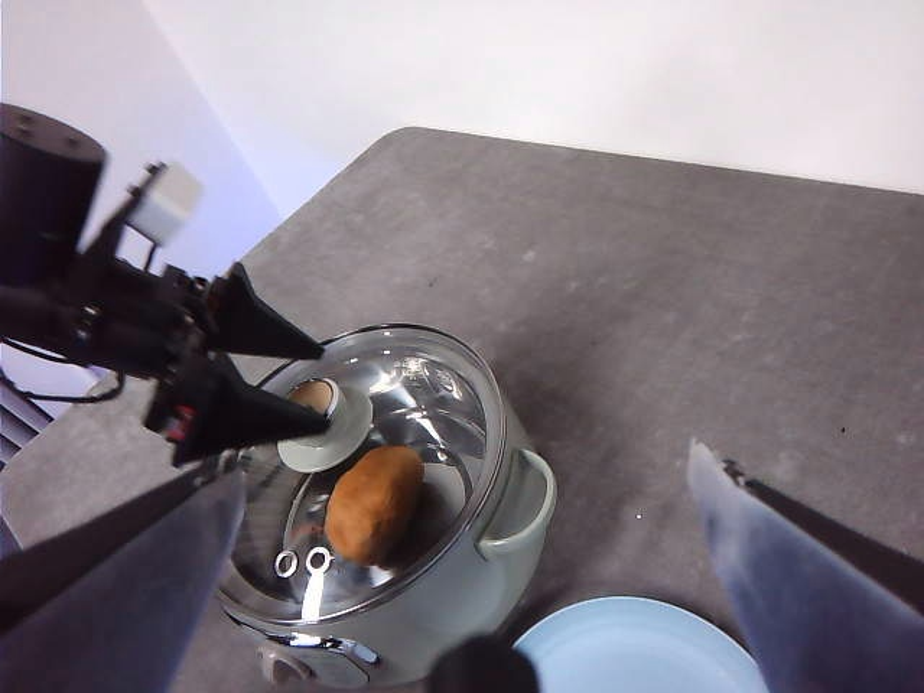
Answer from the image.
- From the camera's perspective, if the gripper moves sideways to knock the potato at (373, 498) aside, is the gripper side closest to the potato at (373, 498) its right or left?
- left
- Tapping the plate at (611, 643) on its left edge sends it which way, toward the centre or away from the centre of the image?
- away from the centre
